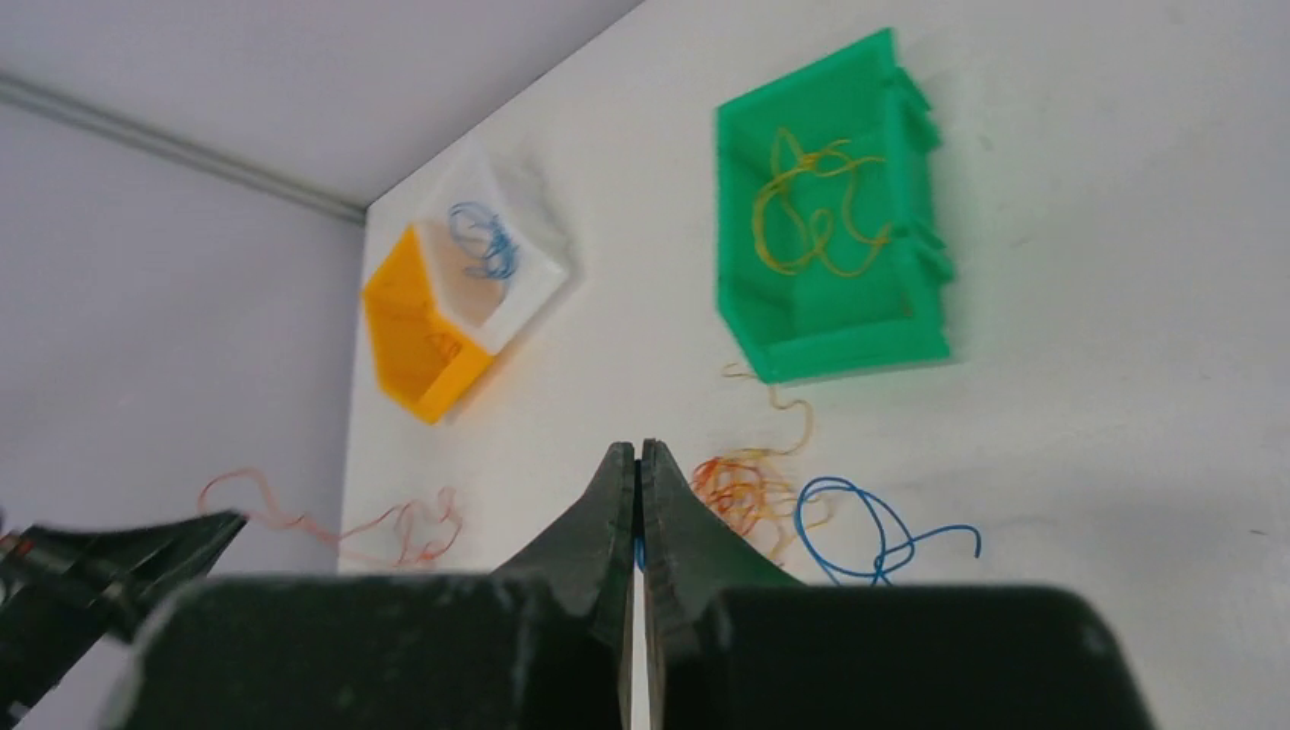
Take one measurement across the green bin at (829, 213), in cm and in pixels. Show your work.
Physical span ~ 18.4 cm
Opposite edges: (812, 63), (844, 371)
Span in the image = sqrt((844 - 812)**2 + (371 - 63)**2) = 310 px
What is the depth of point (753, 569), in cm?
8.0
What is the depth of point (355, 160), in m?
0.885
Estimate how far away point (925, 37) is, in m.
0.431
